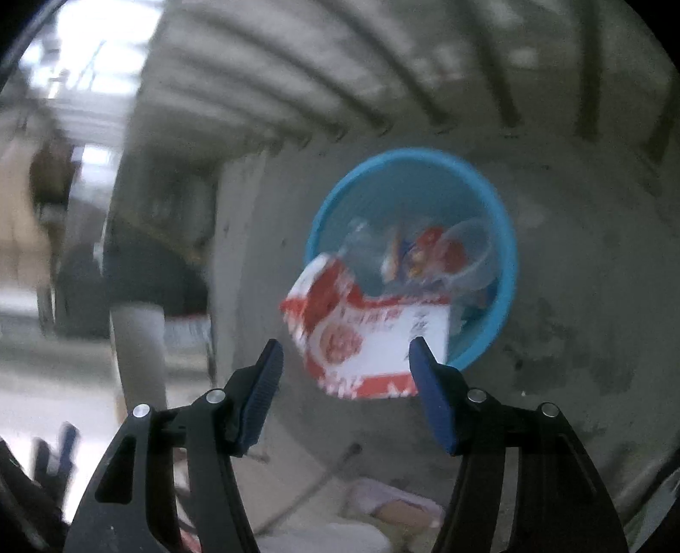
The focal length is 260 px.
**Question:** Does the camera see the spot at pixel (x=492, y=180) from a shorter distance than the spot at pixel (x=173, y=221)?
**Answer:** Yep.

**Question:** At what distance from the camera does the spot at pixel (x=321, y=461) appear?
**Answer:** ~53.6 cm.

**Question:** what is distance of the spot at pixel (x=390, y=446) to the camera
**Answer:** ~43.4 cm.

